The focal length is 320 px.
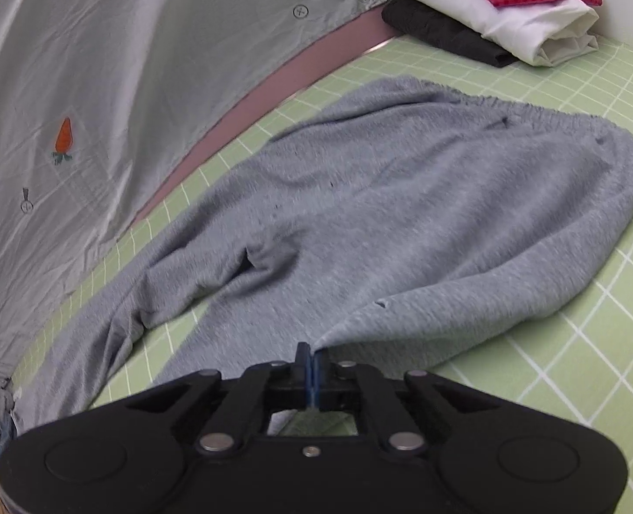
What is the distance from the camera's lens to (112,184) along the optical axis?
1.449 ft

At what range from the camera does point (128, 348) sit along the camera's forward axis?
0.998ft

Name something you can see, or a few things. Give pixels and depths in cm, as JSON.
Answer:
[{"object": "grey carrot-print quilt", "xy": [90, 98], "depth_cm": 34.6}, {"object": "green checked sheet", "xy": [568, 350], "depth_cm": 15.0}]

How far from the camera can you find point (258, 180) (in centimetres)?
36.5

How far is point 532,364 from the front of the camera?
15.8cm

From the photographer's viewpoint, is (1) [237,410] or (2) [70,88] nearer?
(1) [237,410]

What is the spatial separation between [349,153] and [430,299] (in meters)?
0.231

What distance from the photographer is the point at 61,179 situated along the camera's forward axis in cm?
38.8

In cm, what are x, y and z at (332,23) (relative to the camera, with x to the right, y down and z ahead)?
(2.9, -41.7, 46.6)

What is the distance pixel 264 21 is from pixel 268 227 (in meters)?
0.384

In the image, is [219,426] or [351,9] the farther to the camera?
[351,9]

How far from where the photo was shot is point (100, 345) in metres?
0.315

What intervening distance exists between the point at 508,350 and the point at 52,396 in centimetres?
55.2

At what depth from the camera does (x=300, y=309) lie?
0.748ft

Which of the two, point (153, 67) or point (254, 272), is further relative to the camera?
point (153, 67)

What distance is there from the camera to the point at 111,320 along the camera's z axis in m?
0.323

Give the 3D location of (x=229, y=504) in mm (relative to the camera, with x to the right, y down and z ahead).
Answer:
(-13, 38, 38)

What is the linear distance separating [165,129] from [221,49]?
0.515 ft
